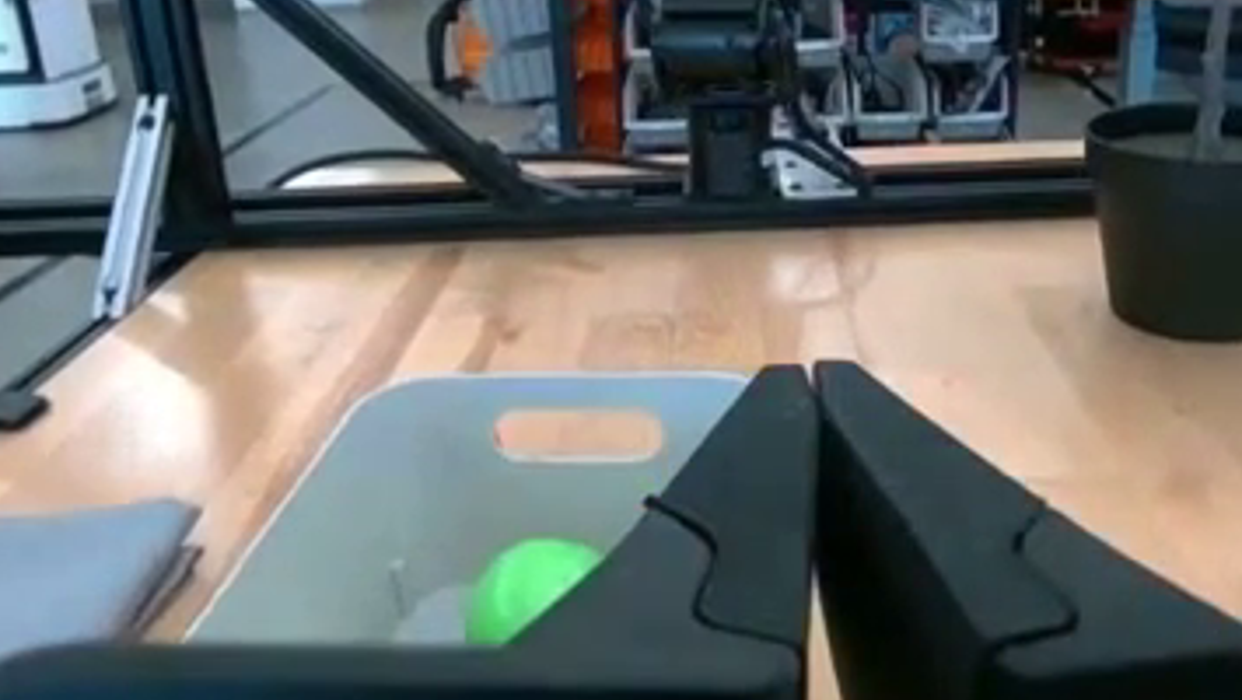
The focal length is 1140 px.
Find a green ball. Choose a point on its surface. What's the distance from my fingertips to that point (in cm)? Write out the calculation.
Where the fingertips would meet: pixel (804, 407), depth ≈ 10.9 cm
Green ball: pixel (537, 572), depth ≈ 33.0 cm
Ahead = object depth - fingertip depth = 33.0 - 10.9 = 22.1 cm
Right of the fingertips ≈ -5.6 cm
Down from the fingertips ≈ 8.6 cm
Straight-line distance = √(ahead² + right² + down²) = √(22.1² + (-5.6)² + 8.6²) = 24.4 cm
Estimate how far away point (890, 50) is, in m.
2.401
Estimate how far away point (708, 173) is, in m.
0.752
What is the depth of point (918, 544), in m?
0.069
